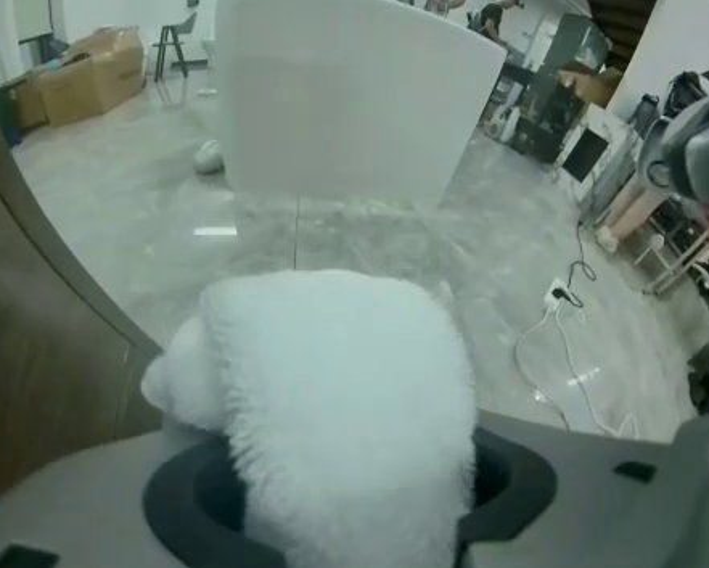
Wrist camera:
Q: Tell me the distance from the viewpoint to point 399,153. Tell me briefly.
A: Estimated at 68.8 centimeters.
Q: Tell me the distance from the viewpoint to point 434,238. Tell me briefly.
A: Estimated at 75.9 centimeters.
Q: Tell me the distance from the viewpoint to point 420,184. Tell me briefly.
A: Estimated at 78.5 centimeters.
Q: Tell me the distance from the viewpoint to point 258,192. Tell me briefly.
A: Estimated at 70.5 centimeters.
Q: Tell me the distance from the viewpoint to point 282,197. Tell me briefly.
A: Estimated at 72.2 centimeters.
Q: Tell me the distance from the viewpoint to point 560,177. Tell me briefly.
A: Estimated at 195.4 centimeters.
Q: In three-dimensional space, how far apart are point 518,306 and point 282,197? Answer in a sentence.
A: I'd say 80.0 centimeters.
Q: Find the depth of point 518,306. Answer in a sentence.
A: Point 518,306 sits about 65.2 centimeters away.
